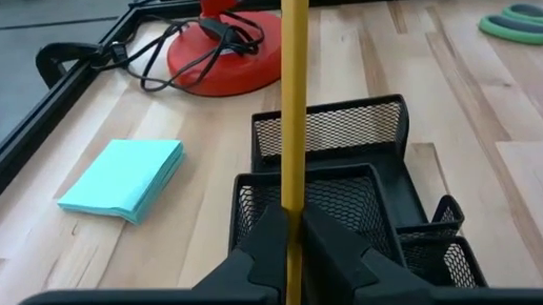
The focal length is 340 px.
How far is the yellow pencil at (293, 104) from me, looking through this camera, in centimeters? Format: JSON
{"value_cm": 9.2}
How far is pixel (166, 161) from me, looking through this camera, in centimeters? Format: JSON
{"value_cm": 27.1}
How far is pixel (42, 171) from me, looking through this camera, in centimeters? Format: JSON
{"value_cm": 29.8}
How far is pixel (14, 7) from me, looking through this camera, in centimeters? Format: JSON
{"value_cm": 327.0}
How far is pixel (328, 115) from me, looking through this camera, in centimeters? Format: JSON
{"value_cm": 25.3}
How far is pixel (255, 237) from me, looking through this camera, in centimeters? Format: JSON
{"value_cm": 8.0}
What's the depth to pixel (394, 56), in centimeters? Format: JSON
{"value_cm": 36.5}
